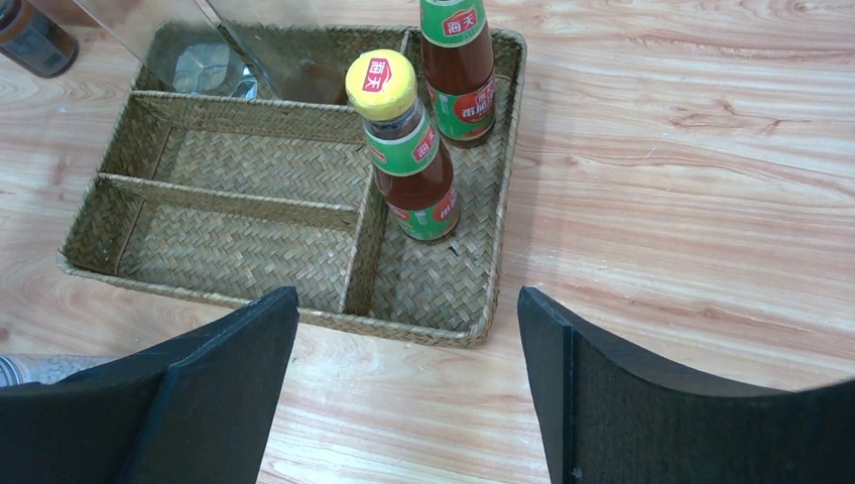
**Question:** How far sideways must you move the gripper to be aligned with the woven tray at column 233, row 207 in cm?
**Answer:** Left: 16.1cm

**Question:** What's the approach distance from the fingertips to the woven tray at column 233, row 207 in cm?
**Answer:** 18.3cm

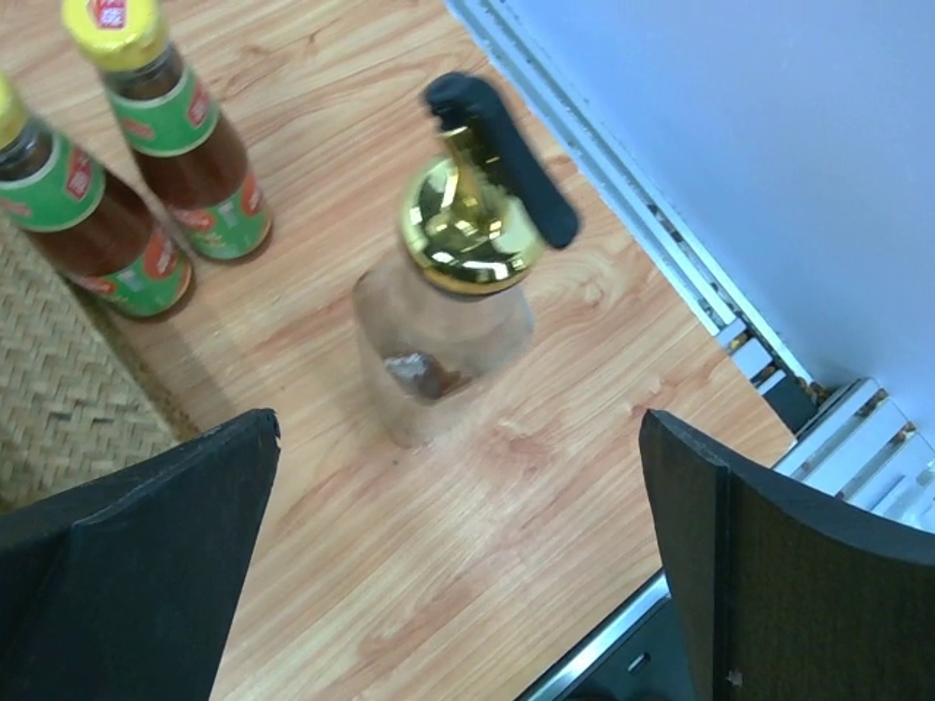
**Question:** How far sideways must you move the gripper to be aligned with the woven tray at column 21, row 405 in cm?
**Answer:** Left: 25.9cm

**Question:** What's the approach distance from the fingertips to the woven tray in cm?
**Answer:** 12.3cm

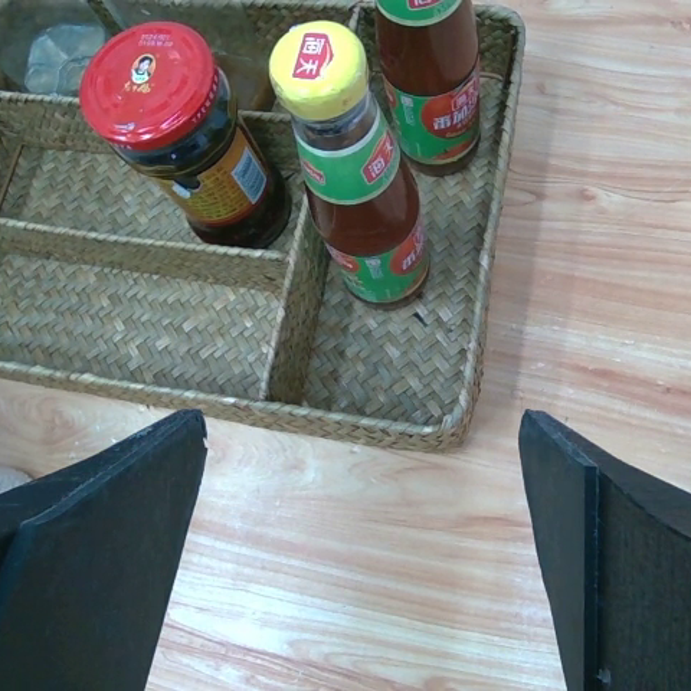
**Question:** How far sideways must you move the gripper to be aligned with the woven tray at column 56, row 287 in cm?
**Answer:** Left: 21.7cm

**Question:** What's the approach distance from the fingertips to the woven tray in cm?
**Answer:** 21.6cm

